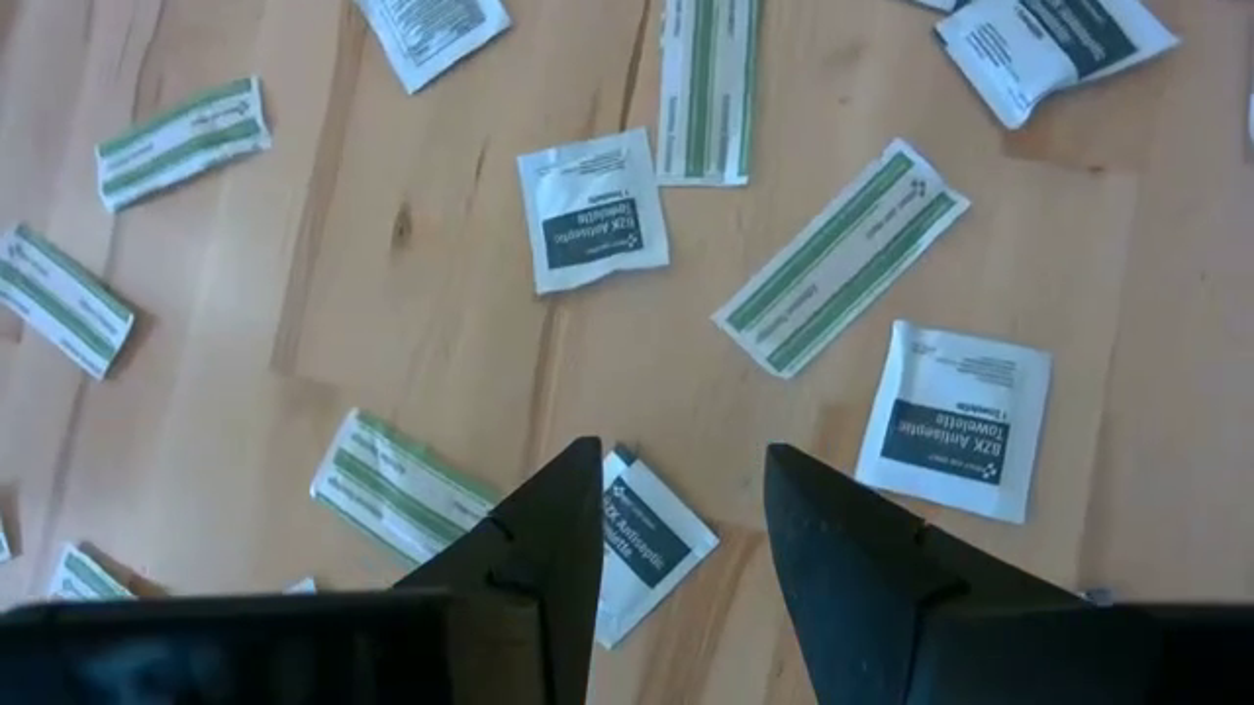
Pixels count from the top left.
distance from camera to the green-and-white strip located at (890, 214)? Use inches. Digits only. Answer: 8.6
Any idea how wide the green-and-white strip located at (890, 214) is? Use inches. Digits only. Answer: 1.3
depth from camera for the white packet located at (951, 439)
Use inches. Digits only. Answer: 8.2
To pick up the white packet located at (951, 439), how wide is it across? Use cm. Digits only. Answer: 5.2
